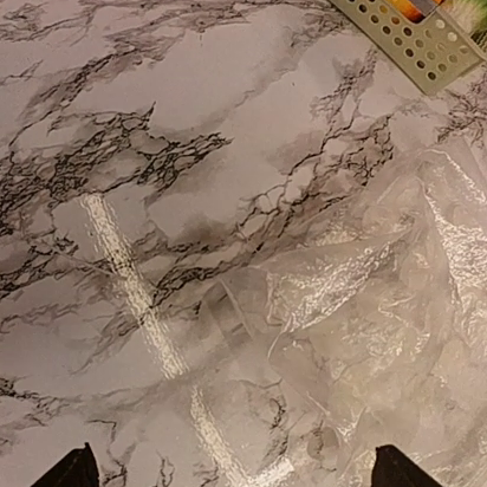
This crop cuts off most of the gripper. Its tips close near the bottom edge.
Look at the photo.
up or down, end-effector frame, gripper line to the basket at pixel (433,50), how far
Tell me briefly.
Approximately 139 mm up.
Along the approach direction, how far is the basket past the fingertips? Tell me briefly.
Approximately 274 mm.
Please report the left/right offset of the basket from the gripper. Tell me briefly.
Close to 176 mm right.
